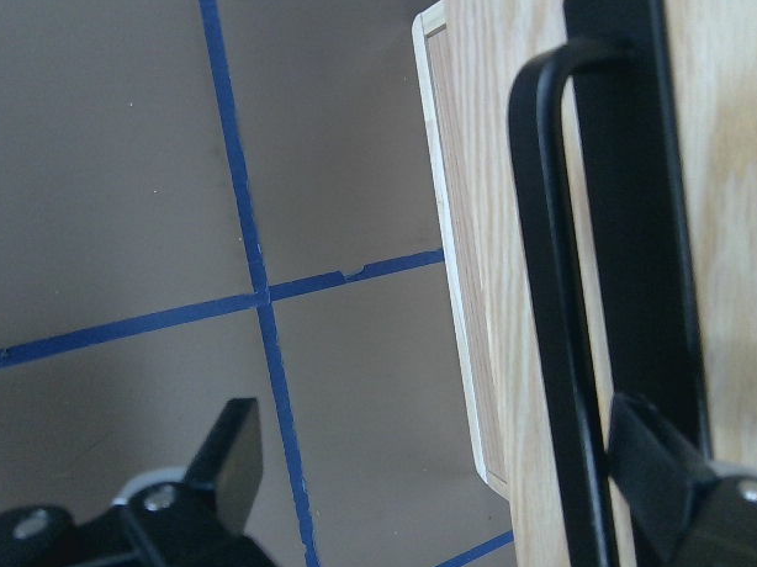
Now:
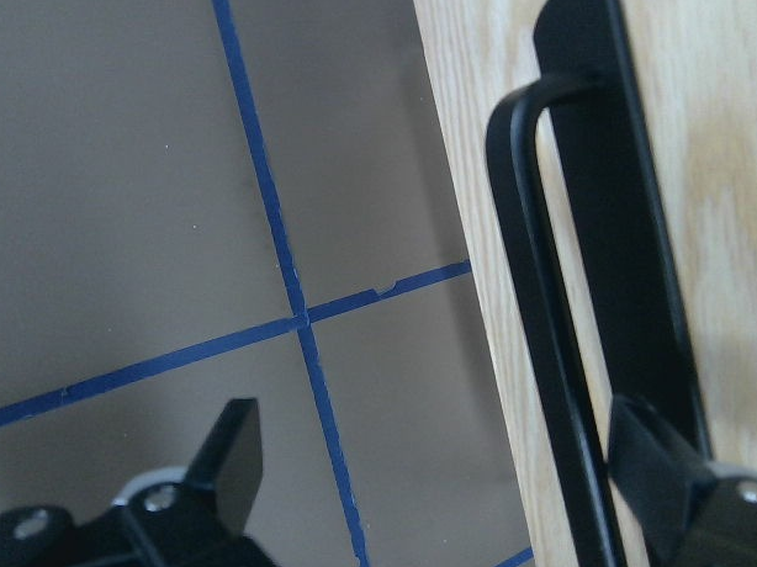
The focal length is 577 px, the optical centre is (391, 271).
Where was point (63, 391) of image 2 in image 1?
[3, 352]
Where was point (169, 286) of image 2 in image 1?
[124, 251]
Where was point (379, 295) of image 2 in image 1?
[345, 277]
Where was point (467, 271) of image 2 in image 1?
[440, 261]
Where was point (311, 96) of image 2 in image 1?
[289, 65]
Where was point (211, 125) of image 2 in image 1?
[180, 86]
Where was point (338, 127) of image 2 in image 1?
[315, 100]
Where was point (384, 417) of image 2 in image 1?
[341, 403]
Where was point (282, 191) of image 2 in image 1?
[252, 162]
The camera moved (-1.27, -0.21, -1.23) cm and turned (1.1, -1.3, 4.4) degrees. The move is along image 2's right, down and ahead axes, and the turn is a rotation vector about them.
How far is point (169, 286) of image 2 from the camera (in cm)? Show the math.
Match in image 1: (124, 251)
Lens distortion: small
Corrected for the turn = (124, 251) rotated by (-1.1, 1.3, -4.4) degrees = (139, 282)
Disparity in x = 139 - 169 = -30 px
Pixels from centre = 139 - 391 = -252 px
Depth = (focal length * move right - pixels from centre * move ahead) / disparity = (577 * (-1.27) - (-252) * (-1.23)) / (-30) = (-732.79 - 309.96) / (-30) = -1042.75 / (-30) = 34.8 cm
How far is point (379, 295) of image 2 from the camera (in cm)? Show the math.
Match in image 1: (345, 277)
Lens distortion: small
Corrected for the turn = (345, 277) rotated by (-1.1, 1.3, -4.4) degrees = (359, 291)
Disparity in x = 359 - 379 = -20 px
Pixels from centre = 359 - 391 = -32 px
Depth = (focal length * move right - pixels from centre * move ahead) / disparity = (577 * (-1.27) - (-32) * (-1.23)) / (-20) = (-732.79 - 39.36) / (-20) = -772.15 / (-20) = 38.6 cm
